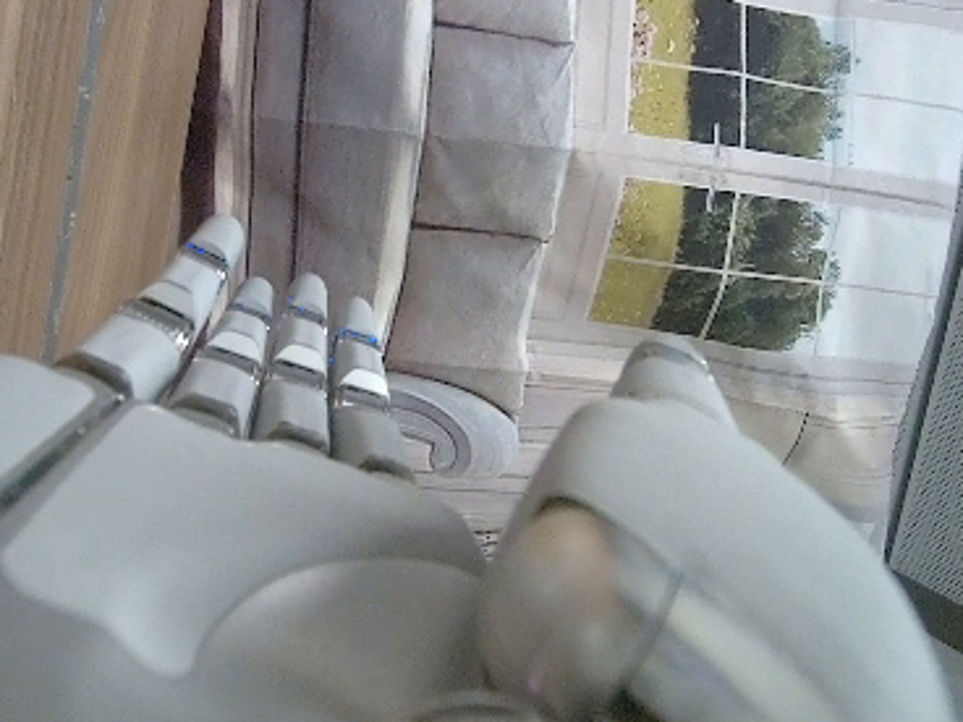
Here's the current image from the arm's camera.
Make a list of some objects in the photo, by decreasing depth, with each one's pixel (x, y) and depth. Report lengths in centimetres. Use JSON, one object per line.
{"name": "crumpled gray object", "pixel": [461, 317], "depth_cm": 64.7}
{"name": "crumpled gray object", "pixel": [498, 142], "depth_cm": 59.0}

